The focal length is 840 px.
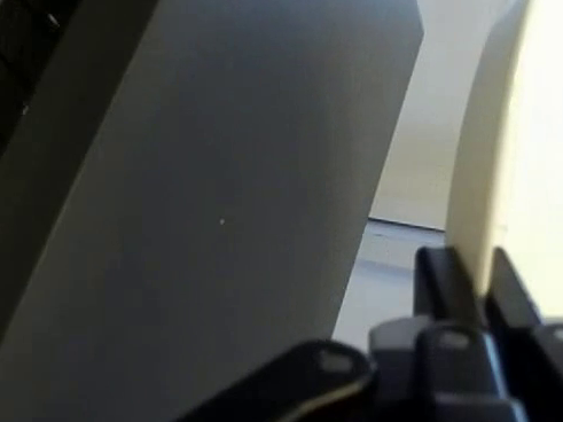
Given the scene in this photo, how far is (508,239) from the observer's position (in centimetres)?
16.3

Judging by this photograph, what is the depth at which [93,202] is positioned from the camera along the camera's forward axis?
7.60 inches

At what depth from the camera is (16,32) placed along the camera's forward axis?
1.250 ft

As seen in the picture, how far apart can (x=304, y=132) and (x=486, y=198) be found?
145 millimetres

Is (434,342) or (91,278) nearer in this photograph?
(434,342)

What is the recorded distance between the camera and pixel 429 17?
1226mm

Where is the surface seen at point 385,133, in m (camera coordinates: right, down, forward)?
(0.049, -0.036, 0.392)

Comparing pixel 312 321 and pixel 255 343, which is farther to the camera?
pixel 312 321

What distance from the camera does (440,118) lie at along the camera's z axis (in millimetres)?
1217

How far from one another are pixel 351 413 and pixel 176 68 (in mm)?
122

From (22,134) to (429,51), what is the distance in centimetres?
108.4

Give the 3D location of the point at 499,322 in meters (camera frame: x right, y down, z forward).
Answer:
(0.037, 0.019, 0.140)

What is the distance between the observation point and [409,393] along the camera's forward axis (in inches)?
4.68

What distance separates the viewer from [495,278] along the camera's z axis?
0.150 m

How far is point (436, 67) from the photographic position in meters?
1.222

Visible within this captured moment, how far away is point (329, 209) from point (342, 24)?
0.074m

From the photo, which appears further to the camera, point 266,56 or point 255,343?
point 255,343
